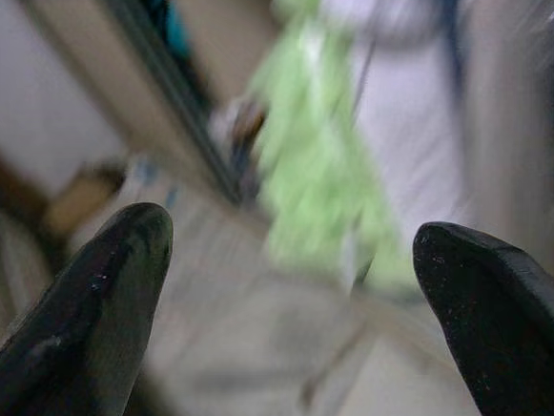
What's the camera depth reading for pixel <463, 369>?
8.3 centimeters
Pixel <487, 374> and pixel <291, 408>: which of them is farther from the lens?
pixel <291, 408>
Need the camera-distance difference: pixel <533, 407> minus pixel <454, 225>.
-2.8 centimeters
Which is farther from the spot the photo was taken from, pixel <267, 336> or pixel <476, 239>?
pixel <267, 336>
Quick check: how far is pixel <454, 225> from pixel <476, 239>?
1.1 centimeters
